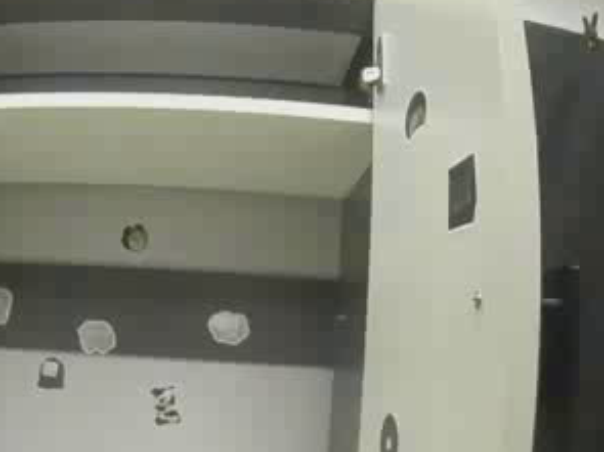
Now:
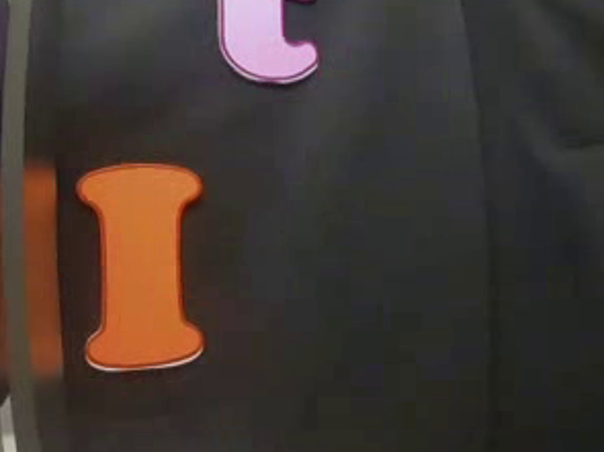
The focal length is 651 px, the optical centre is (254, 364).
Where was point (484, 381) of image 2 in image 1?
out of view
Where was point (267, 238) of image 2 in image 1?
hidden
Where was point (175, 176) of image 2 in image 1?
hidden
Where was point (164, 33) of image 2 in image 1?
hidden
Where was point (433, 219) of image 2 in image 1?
out of view
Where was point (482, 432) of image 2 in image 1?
out of view
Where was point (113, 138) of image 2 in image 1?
hidden
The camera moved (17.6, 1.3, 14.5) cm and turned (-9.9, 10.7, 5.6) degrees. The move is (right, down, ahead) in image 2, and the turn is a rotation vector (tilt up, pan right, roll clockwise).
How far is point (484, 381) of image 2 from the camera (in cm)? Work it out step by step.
Match in image 1: out of view, so can't triangulate
Estimated depth: about 100.6 cm
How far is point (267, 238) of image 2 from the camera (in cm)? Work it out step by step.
Match in image 1: hidden, so can't triangulate
Estimated depth: about 89.2 cm
